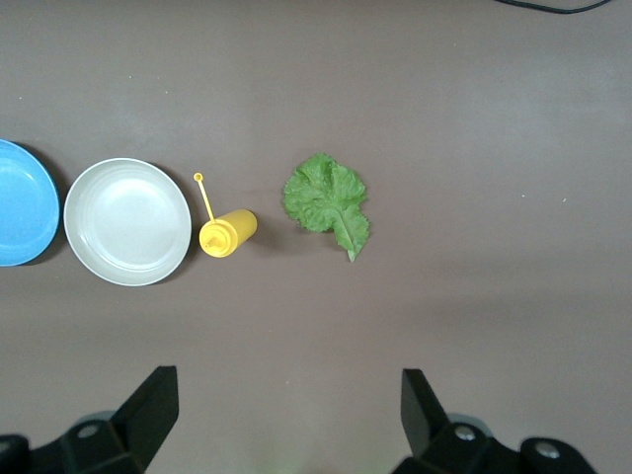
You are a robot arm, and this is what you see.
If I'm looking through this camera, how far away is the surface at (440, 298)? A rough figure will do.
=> 62 cm
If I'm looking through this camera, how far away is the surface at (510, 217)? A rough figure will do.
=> 59 cm
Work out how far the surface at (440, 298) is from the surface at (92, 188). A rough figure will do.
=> 58 cm
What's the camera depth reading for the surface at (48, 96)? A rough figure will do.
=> 58 cm
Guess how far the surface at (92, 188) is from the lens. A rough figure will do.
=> 59 cm
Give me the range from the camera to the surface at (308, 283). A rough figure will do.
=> 62 cm
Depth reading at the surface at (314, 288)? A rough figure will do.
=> 62 cm
